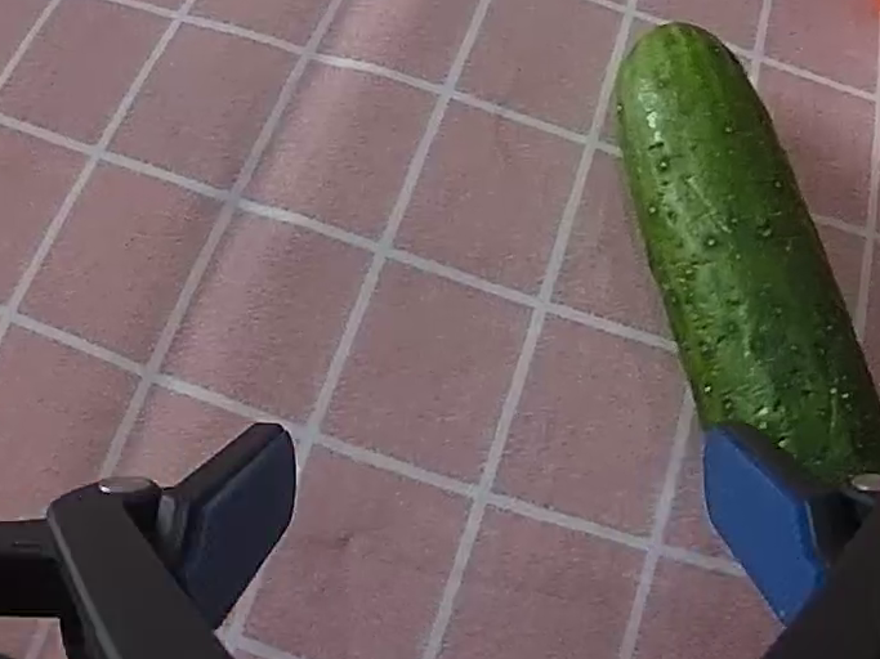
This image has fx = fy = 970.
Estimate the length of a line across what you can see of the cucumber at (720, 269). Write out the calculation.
True size ≈ 3.7 cm
Opposite edges: (660, 291), (818, 234)
Apparent size = √((818 − 660)² + (291 − 234)²) = 168 px
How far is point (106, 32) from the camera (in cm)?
24.8
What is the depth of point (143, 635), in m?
0.070
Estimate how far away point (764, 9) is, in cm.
27.9
